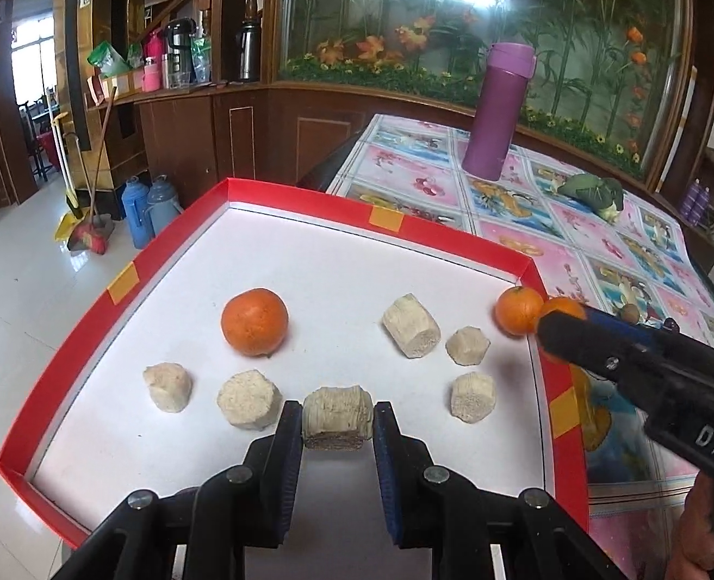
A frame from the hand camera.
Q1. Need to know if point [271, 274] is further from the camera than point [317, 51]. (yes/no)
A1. no

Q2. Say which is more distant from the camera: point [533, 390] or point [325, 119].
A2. point [325, 119]

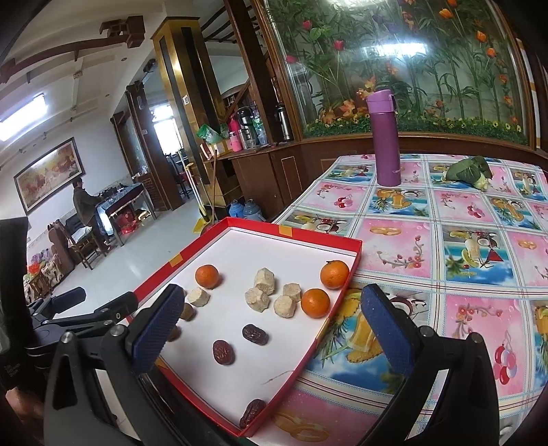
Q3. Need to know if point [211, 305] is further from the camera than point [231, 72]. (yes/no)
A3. no

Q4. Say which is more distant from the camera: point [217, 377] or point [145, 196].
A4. point [145, 196]

